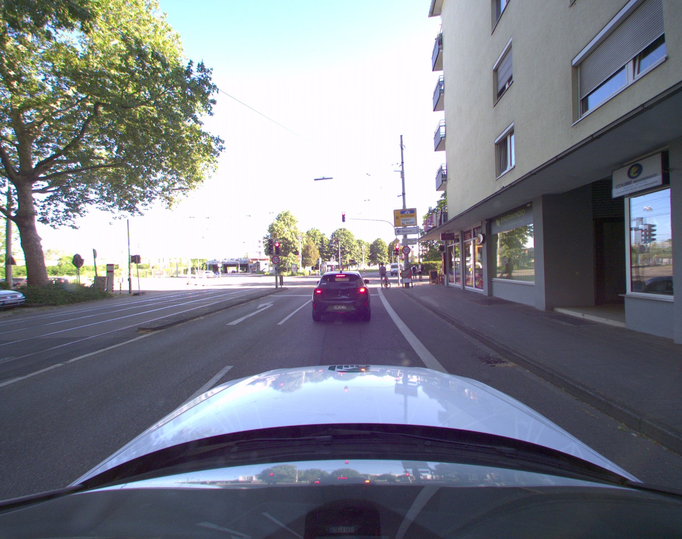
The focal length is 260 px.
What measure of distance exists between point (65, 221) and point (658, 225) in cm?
2874

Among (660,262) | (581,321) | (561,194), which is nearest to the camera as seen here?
(660,262)

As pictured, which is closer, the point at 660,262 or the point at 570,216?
the point at 660,262

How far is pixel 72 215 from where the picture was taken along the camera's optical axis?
1863cm

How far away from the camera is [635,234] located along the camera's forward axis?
480cm

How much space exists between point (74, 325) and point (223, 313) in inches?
154

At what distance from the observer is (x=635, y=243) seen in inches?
188

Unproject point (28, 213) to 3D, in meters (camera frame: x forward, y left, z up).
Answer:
(14.07, 17.52, 2.96)

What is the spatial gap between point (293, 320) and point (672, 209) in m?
7.82

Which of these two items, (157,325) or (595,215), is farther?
(595,215)

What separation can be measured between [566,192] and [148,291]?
90.8 ft

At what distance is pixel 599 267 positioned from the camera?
713cm

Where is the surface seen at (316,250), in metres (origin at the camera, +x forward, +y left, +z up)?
(64.71, 7.44, 4.46)

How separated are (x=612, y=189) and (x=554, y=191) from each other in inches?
77.6

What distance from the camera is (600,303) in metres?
7.10

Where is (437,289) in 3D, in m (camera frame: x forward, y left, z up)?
(14.50, -5.24, -1.18)

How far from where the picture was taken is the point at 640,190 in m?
4.57

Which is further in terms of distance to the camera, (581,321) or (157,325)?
(157,325)

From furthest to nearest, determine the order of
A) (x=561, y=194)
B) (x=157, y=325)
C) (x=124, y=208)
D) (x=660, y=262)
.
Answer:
(x=124, y=208), (x=561, y=194), (x=157, y=325), (x=660, y=262)

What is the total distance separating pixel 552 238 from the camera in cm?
703

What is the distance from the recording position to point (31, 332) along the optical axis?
21.7 feet

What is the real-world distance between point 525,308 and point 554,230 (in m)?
2.27

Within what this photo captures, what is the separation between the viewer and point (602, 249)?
710 cm
